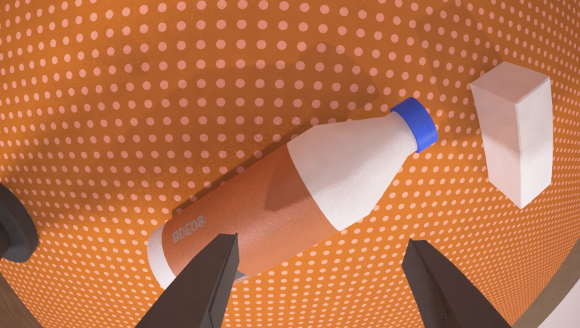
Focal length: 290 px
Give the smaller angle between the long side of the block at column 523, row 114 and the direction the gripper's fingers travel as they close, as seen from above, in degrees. 56 deg.
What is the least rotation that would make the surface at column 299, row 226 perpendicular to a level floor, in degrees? 83 deg.
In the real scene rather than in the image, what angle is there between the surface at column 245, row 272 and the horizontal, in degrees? 19 deg.
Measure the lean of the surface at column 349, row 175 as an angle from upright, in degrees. 57 deg.
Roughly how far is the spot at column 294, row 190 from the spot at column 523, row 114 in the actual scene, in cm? 15.2 cm.
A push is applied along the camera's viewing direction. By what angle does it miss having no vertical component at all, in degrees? 61 deg.
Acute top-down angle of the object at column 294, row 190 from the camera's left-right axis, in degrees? 32 deg.
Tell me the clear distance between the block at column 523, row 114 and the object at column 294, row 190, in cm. 5.9 cm.
